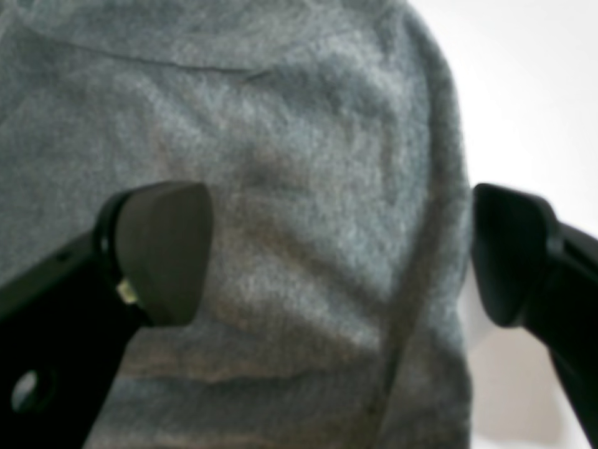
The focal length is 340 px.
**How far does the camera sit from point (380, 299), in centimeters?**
Roughly 9 cm

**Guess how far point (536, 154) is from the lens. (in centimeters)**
Roughly 11 cm

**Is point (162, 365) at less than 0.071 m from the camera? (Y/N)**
N

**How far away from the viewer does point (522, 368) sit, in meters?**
Roughly 0.11 m

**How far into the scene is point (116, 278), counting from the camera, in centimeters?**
Roughly 7 cm

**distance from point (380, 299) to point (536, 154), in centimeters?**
Roughly 8 cm

